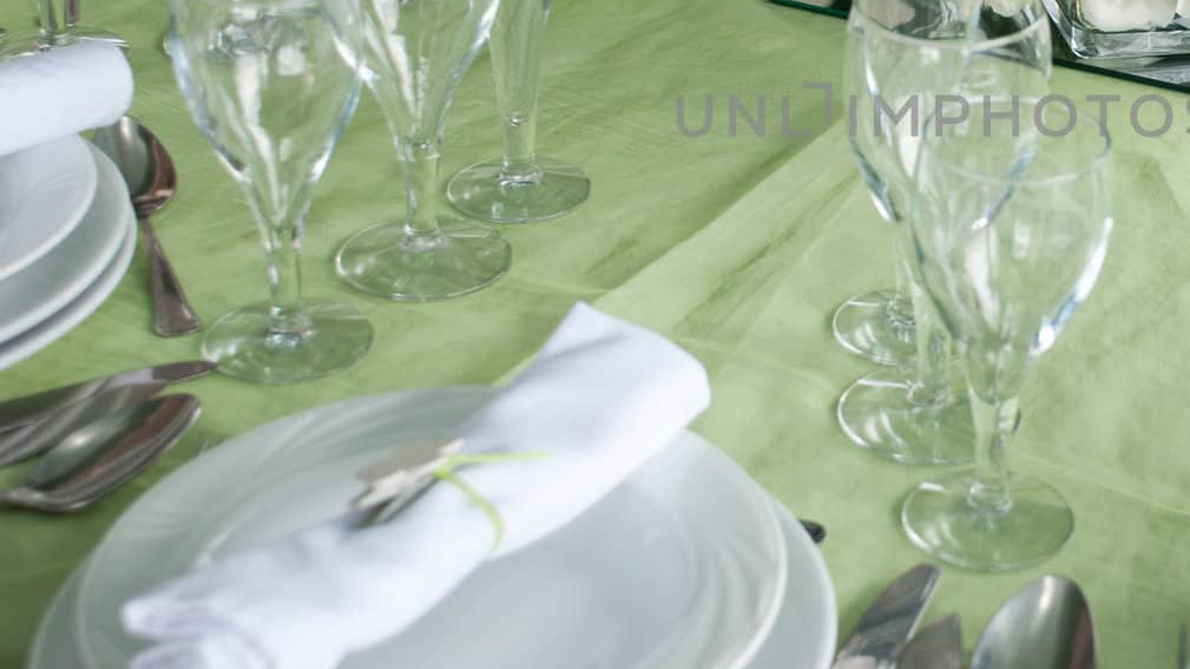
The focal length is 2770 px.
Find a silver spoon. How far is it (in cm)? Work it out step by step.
Location: (146, 203)
Opposite edges: (127, 115), (179, 335)
Apparent size = √((179 - 127)² + (335 - 115)²) = 226 px
Real size ≈ 11.2 cm
Distance from the camera = focal length × real size / apparent size = 2770 × 11.2 / 226 = 137.3 cm
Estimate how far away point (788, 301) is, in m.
1.310
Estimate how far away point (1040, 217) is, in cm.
106.9
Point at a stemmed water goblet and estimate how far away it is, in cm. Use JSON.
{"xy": [895, 111], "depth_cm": 116.9}
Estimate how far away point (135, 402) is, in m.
1.205
